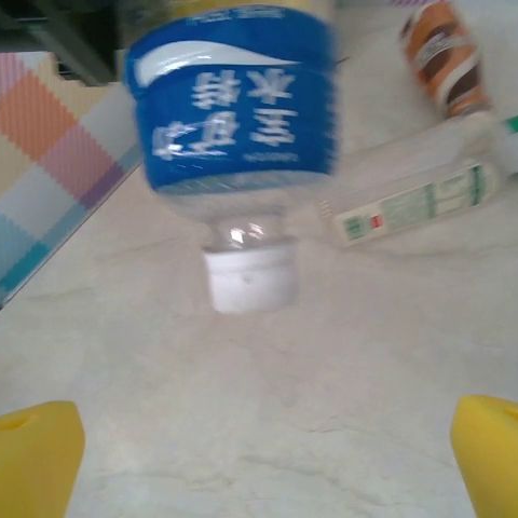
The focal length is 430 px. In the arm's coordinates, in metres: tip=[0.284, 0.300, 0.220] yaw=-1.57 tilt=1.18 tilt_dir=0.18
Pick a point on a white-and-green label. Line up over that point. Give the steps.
White-and-green label: at (425, 194)
Going straight down, the gripper lands: below the image
Gap right in the image ≈ 0.063 m
Gap up in the image ≈ 0.201 m
Image right, in the arm's axes = (cos(yaw), sin(yaw)) = (cos(-1.57), sin(-1.57)) = (0.001, -1.000)
Image up, in the arm's axes = (-sin(yaw), cos(yaw)) = (1.000, 0.001)
Move = gap right · image right + gap up · image up = 0.063 · (0.001, -1.000) + 0.201 · (1.000, 0.001) = (0.201, -0.063) m
Target = tip + move = (0.284, 0.300) + (0.201, -0.063) = (0.485, 0.237) m
Length of the move = √(0.201² + (-0.063)²) = 0.211 m
Lined up already (within 0.02 m)? 0.211 ≥ 0.02, so no
